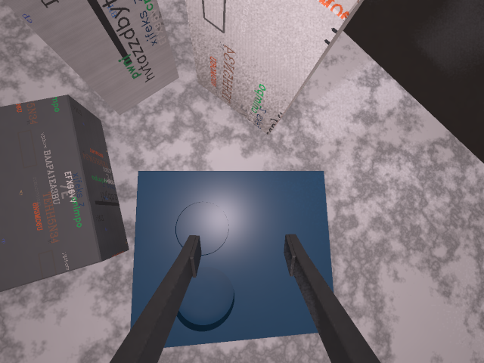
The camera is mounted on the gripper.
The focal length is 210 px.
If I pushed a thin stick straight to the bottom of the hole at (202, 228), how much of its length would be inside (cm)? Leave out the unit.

0.3

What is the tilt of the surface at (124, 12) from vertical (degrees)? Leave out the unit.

0

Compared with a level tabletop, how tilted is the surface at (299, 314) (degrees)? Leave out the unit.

0

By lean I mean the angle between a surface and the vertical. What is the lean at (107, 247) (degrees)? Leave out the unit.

0

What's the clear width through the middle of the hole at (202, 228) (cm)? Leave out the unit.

4.3

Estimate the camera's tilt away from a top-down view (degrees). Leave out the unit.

11

